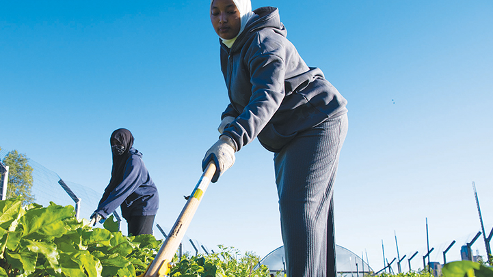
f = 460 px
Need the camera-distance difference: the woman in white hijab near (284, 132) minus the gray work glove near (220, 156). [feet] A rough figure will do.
How much farther the woman in white hijab near (284, 132) is than the gray work glove near (220, 156) from the camera: 2 ft.
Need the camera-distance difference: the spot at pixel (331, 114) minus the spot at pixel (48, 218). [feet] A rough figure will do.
How much farther the spot at pixel (331, 114) is than the spot at pixel (48, 218) from the camera: 3 ft.
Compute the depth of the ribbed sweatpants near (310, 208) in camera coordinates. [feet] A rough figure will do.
The ribbed sweatpants near (310, 208) is at a depth of 7 ft.
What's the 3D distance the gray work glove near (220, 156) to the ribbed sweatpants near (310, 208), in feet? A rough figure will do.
The straight-line distance between the gray work glove near (220, 156) and the ribbed sweatpants near (310, 208) is 2 ft.
